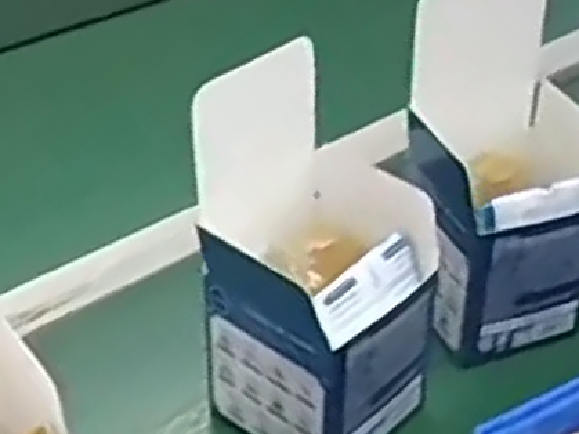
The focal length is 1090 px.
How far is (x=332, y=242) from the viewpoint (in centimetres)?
53.0

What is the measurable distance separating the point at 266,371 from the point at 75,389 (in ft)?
0.423

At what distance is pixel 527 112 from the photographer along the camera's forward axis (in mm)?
618

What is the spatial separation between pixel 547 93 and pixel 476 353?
0.496 feet

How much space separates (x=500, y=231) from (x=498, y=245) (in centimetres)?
1.0

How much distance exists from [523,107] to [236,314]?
0.219 metres

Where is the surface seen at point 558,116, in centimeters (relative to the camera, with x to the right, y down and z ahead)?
(14.6, -5.4, 58.1)

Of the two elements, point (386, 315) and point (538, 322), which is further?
point (538, 322)

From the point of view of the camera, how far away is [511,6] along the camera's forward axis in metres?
0.572

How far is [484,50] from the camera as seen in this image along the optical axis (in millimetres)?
581

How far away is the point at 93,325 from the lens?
0.594m

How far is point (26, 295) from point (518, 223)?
0.272 metres

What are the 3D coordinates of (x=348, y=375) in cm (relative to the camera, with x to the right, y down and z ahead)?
(2.7, 7.1, 48.5)

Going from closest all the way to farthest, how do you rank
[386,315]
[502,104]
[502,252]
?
1. [386,315]
2. [502,252]
3. [502,104]

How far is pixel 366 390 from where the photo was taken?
0.509 metres

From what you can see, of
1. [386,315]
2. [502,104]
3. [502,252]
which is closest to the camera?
[386,315]

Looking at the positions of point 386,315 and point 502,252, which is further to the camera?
point 502,252

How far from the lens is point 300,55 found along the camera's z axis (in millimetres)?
508

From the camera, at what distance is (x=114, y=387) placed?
58.7 centimetres

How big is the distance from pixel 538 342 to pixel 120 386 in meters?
0.229

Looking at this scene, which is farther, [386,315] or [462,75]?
[462,75]

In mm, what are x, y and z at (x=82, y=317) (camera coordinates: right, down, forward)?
(-111, 54, 594)

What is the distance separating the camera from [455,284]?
0.574 metres
